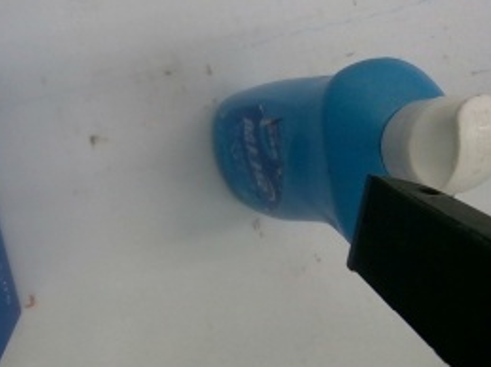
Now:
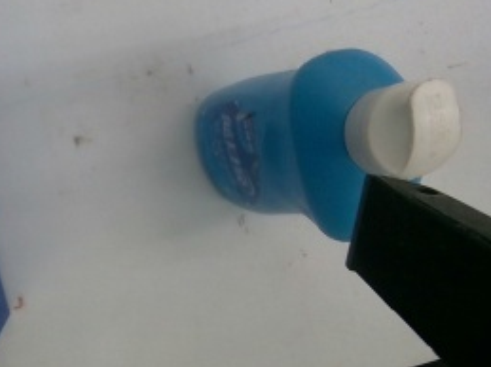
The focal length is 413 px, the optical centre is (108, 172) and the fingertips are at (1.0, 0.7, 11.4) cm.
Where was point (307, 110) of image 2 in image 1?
[341, 120]
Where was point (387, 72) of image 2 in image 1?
[427, 85]
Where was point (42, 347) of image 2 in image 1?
[53, 346]
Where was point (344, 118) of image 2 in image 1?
[381, 130]
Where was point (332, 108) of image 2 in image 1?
[369, 119]
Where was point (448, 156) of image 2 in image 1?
out of view
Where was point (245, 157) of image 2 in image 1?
[268, 163]
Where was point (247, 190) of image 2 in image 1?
[267, 195]
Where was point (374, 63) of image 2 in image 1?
[413, 74]
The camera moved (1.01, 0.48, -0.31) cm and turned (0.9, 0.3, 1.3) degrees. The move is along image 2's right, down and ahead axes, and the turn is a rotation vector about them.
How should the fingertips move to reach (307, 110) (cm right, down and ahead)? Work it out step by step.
In image 1: (341, 120)
Lens distortion: small
With the camera's turn undone = (341, 120) rotated by (-0.9, -0.3, -1.3) degrees = (337, 122)
Parallax in x = 337 - 307 = 30 px
Pixels from centre = 337 - 108 = 229 px
Depth = (focal length * move right - pixels from centre * move ahead) / parallax = (413 * 1.01 - 229 * (-0.31)) / 30 = (417.13 - (-70.99)) / 30 = 488.12 / 30 = 16.3 cm
Right of the camera = (x - centre x) * depth / focal length = (307 - 108) * 16.3 / 413 = 7.9 cm
Down from the camera = (y - centre y) * depth / focal length = (110 - 172) * 16.3 / 413 = -2.4 cm
Offset = (right, down, depth) - fingertips = (7.9, -2.4, 16.3) - (1.0, 0.7, 11.4) = (6.9, -3.1, 4.9) cm
Between the fingers? no
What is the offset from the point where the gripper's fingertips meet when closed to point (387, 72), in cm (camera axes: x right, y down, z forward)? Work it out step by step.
In image 1: (427, 85)
Lens distortion: small
With the camera's turn undone = (427, 85) rotated by (-0.9, -0.3, -1.3) degrees = (421, 85)
Parallax in x = 421 - 387 = 34 px
Pixels from centre = 421 - 108 = 313 px
Depth = (focal length * move right - pixels from centre * move ahead) / parallax = (413 * 1.01 - 313 * (-0.31)) / 34 = (417.13 - (-97.03)) / 34 = 514.16 / 34 = 15.1 cm
Right of the camera = (x - centre x) * depth / focal length = (387 - 108) * 15.1 / 413 = 10.2 cm
Down from the camera = (y - centre y) * depth / focal length = (72 - 172) * 15.1 / 413 = -3.7 cm
Offset = (right, down, depth) - fingertips = (10.2, -3.7, 15.1) - (1.0, 0.7, 11.4) = (9.2, -4.4, 3.7) cm
Between the fingers? no
